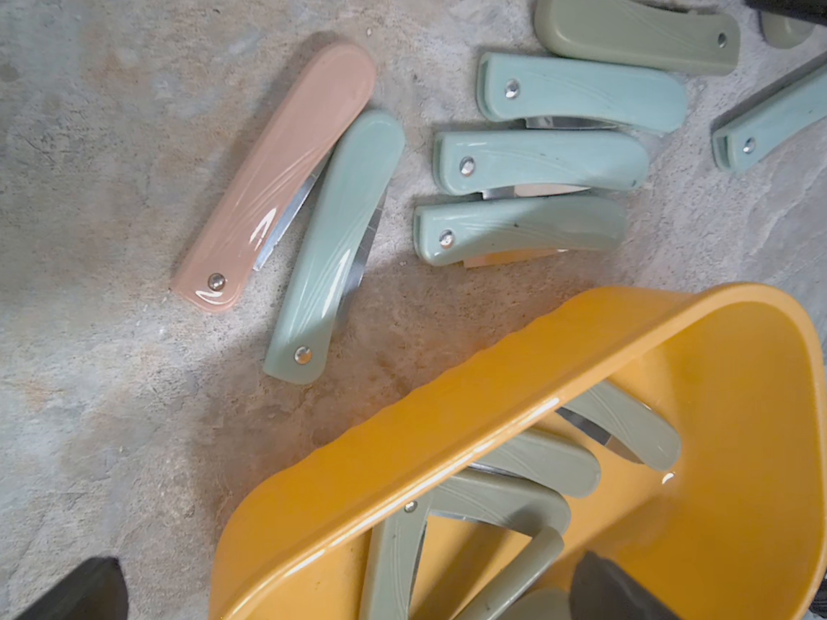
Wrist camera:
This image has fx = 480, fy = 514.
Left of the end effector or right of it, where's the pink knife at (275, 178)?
left
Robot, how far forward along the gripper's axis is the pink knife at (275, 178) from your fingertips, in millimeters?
95 mm
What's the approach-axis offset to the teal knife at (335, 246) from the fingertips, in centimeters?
9.8 cm
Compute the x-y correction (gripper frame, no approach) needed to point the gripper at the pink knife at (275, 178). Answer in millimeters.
25 mm left, 50 mm up
